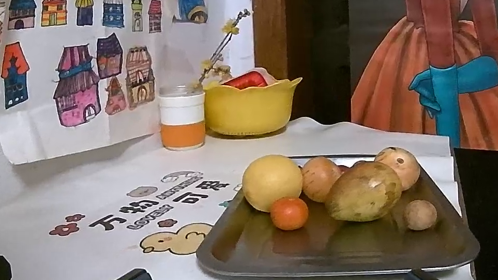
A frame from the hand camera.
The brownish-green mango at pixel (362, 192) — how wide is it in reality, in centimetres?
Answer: 6.5 centimetres
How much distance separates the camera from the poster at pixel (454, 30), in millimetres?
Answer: 874 millimetres
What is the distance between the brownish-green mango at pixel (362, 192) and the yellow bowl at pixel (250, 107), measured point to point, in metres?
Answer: 0.401 metres
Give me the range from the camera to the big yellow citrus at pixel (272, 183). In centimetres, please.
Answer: 35.5 centimetres
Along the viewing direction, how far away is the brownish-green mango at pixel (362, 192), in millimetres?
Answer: 318 millimetres
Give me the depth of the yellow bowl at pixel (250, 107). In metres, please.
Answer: 0.676 metres
